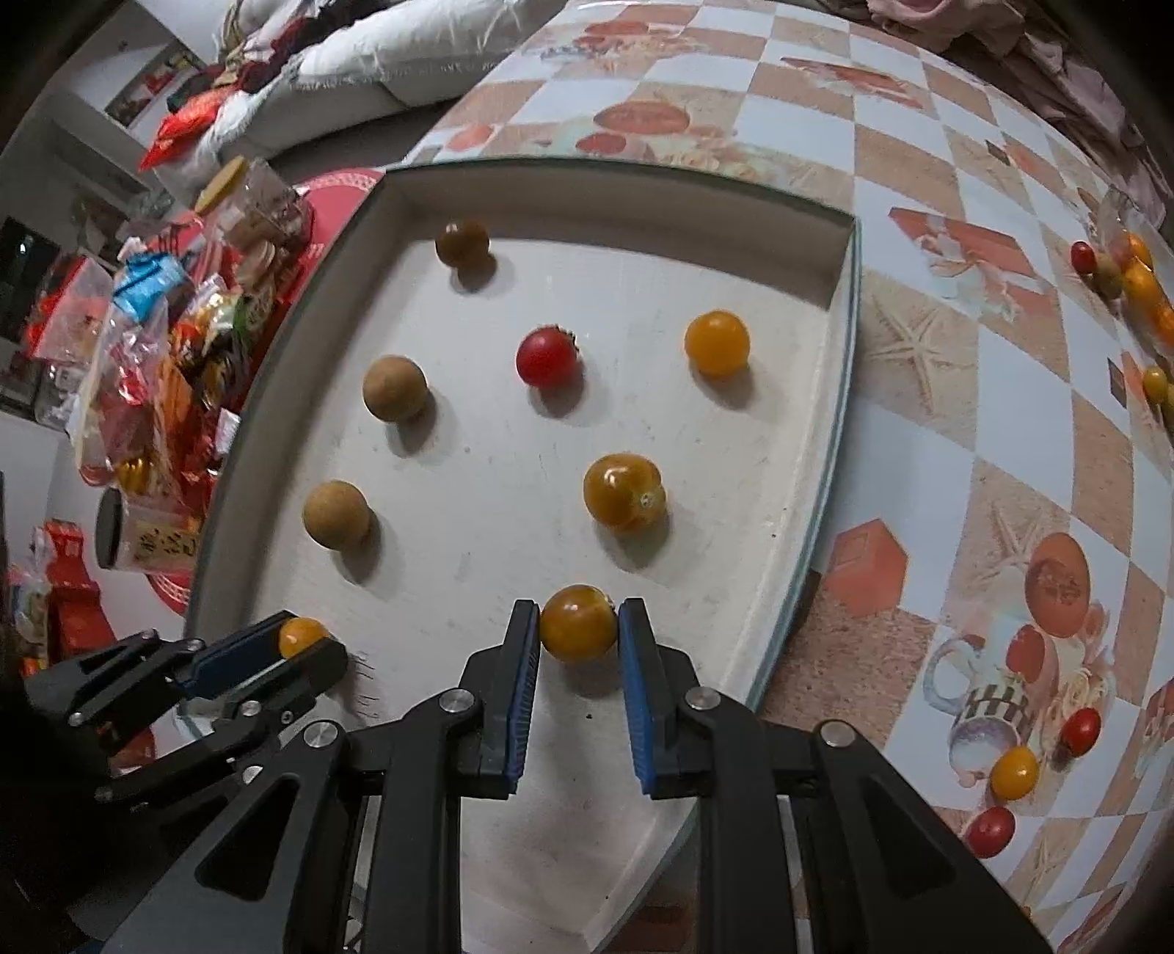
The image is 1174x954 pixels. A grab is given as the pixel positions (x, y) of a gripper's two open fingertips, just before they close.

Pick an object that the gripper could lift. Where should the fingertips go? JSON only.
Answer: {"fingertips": [[533, 326], [574, 413]]}

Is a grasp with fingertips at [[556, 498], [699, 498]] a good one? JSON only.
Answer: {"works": true}

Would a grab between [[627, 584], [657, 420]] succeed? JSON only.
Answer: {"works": true}

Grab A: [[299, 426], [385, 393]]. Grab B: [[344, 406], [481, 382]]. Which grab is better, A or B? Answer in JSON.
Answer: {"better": "B", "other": "finger_hits_object"}

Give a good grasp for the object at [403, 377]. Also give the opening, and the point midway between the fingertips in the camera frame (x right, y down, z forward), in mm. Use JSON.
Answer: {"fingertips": [[371, 448], [441, 349]], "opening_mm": 47, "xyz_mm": [-65, -40, 162]}

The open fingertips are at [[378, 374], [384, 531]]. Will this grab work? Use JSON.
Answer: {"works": false, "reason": "slips"}

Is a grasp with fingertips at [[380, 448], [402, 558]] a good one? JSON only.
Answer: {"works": false, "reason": "slips"}

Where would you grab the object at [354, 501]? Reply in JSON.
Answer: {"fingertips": [[339, 578], [362, 461]]}

